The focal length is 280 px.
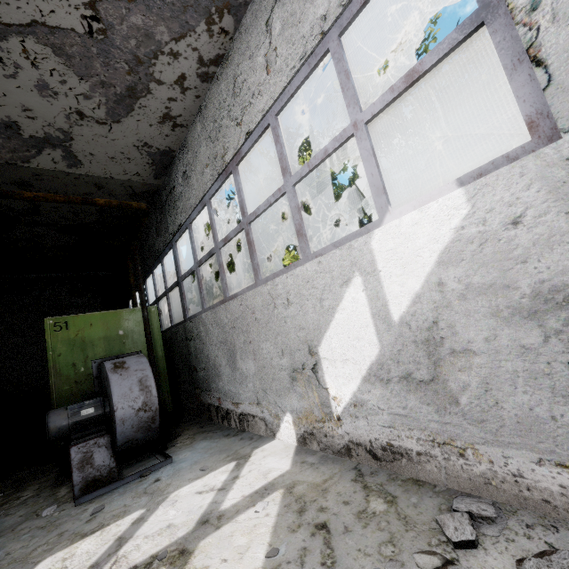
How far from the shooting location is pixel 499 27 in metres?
2.17

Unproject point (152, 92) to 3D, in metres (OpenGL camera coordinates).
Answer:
(-2.63, 3.82, -5.67)

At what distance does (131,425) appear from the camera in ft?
15.1

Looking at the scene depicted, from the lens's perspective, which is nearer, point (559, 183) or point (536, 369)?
point (559, 183)

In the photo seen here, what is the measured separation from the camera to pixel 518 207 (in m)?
2.13

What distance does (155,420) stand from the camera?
483 centimetres

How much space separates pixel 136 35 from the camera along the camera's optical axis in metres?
4.62

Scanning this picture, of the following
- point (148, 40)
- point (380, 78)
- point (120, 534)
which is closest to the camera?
point (120, 534)

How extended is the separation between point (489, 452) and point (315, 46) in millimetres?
4746

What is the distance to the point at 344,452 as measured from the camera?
368 centimetres

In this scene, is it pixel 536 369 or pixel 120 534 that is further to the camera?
pixel 120 534

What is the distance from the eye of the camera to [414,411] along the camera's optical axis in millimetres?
2889

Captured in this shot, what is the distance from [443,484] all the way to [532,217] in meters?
2.50

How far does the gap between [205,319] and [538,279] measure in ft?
20.1

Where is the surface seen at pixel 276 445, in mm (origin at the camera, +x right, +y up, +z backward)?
(-137, -2612, -4605)

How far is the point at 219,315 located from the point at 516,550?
540cm

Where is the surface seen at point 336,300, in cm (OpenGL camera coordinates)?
(66, -20, -359)

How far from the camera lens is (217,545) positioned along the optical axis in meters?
2.61

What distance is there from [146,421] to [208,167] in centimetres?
505

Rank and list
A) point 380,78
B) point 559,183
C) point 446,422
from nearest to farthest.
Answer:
point 559,183
point 446,422
point 380,78

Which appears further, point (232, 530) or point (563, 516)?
point (232, 530)

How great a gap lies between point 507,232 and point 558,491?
1931 millimetres

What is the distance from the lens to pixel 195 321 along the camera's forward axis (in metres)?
7.41
